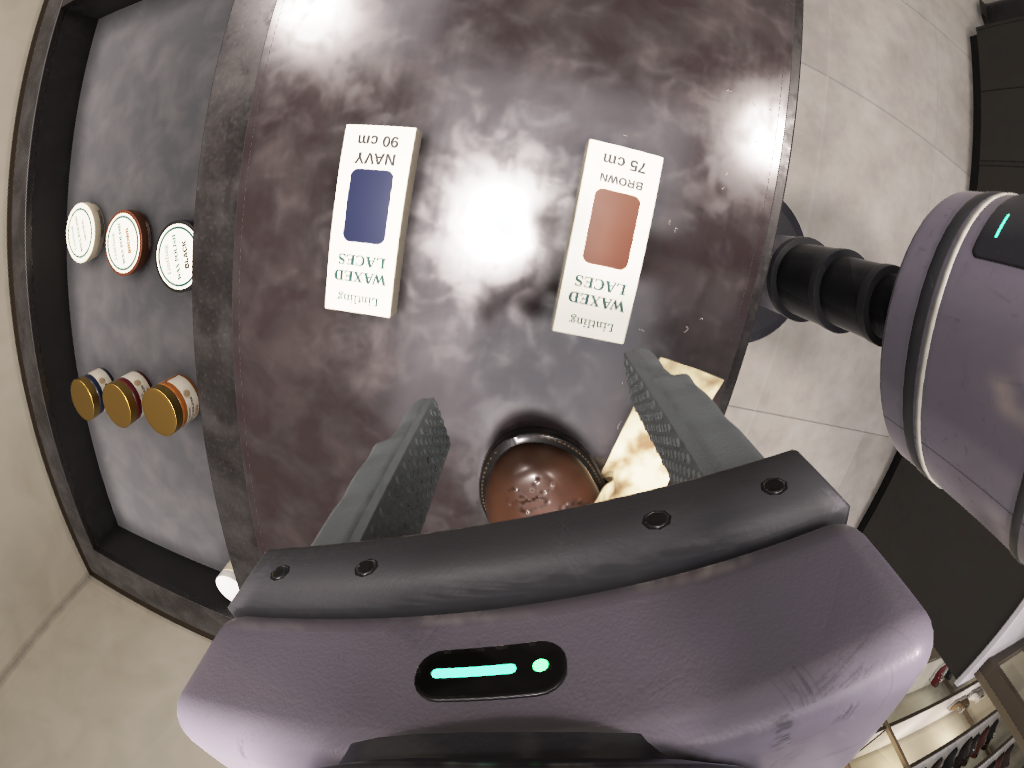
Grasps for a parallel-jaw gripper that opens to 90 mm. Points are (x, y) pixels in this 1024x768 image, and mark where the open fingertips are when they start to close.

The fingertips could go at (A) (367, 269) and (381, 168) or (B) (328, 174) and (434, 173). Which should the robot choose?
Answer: B

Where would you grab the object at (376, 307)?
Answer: [[327, 215], [423, 225]]

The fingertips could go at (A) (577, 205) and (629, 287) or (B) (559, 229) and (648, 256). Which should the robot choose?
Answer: B

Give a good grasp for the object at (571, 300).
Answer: [[552, 231], [654, 253]]

